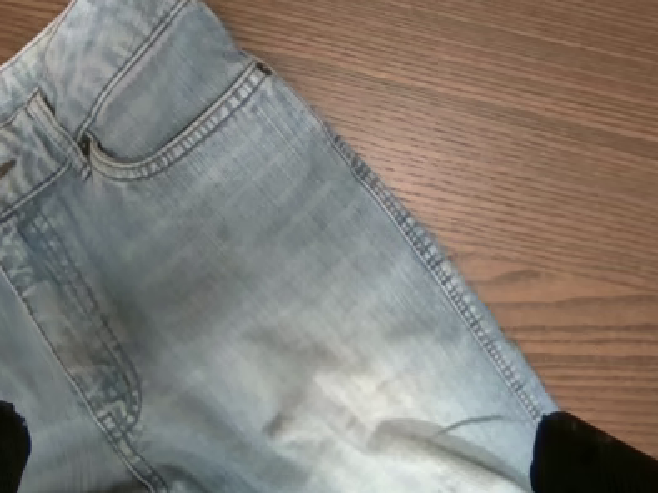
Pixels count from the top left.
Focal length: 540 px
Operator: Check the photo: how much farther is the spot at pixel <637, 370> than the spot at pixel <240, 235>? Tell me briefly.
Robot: Roughly 0.056 m.
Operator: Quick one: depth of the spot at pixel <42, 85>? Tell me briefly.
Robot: Maybe 0.282 m.
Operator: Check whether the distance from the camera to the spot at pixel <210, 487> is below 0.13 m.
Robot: No
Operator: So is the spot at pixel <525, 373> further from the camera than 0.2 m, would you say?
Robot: Yes
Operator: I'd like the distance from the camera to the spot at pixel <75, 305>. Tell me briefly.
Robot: It's roughly 0.299 m from the lens.
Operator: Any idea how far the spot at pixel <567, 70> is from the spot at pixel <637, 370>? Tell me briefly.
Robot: About 0.196 m apart.
